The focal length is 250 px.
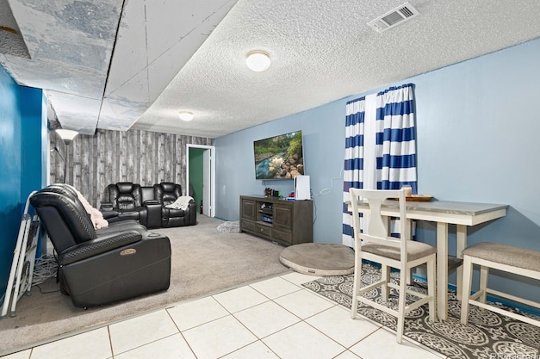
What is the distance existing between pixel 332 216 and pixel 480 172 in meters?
1.84

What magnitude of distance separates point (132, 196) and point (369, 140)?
16.7 feet

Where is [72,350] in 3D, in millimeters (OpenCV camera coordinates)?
(-1220, 1060, 1536)

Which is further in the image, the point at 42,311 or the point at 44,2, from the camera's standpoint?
the point at 42,311

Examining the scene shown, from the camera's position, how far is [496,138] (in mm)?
2264

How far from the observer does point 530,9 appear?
1.71m

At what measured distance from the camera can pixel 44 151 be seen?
3.00 m

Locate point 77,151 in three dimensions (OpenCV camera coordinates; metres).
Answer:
(-4.21, -0.62, 5.46)

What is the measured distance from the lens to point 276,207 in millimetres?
4033

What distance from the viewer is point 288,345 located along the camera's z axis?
1.59 meters

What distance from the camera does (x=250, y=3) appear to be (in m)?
1.64

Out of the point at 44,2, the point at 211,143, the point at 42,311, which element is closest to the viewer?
the point at 44,2

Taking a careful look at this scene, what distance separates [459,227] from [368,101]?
5.90 ft

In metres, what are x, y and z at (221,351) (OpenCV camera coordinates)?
(-0.30, 1.06, 1.53)

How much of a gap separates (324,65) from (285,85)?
2.23 feet

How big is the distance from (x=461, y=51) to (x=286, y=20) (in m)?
1.68

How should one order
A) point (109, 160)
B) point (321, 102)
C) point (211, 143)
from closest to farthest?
point (321, 102)
point (109, 160)
point (211, 143)

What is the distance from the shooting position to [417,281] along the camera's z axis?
8.81 feet

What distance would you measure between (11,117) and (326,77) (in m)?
3.22

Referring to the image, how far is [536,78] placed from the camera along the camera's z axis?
206 cm

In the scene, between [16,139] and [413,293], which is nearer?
[413,293]

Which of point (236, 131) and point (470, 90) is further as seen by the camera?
point (236, 131)

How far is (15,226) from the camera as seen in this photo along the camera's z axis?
8.05ft
